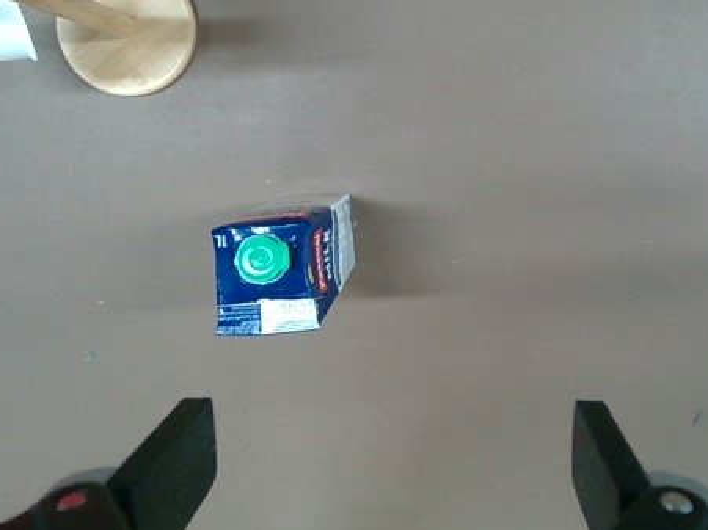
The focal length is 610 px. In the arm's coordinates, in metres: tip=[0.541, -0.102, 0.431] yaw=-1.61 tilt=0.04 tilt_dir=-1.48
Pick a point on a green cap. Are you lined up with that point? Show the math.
Green cap: pixel (261, 256)
Where the gripper would land: (406, 234)
Gap right in the image ≈ -0.094 m
Gap up in the image ≈ 0.012 m (as if seen from straight overhead; perspective puts the point's pixel below the landing spot)
Image right, in the arm's axes = (cos(yaw), sin(yaw)) = (cos(-1.61), sin(-1.61)) = (-0.039, -0.999)
Image up, in the arm's axes = (-sin(yaw), cos(yaw)) = (0.999, -0.039)
Move = gap right * image right + gap up * image up = -0.094 * (-0.039, -0.999) + 0.012 * (0.999, -0.039) = (0.016, 0.093) m
New position = tip + move = (0.541, -0.102) + (0.016, 0.093) = (0.557, -0.009) m
Length of the move = sqrt(0.016^2 + 0.093^2) = 0.094 m
Lined up (within 0.02 m)? 0.094 >= 0.02, so no
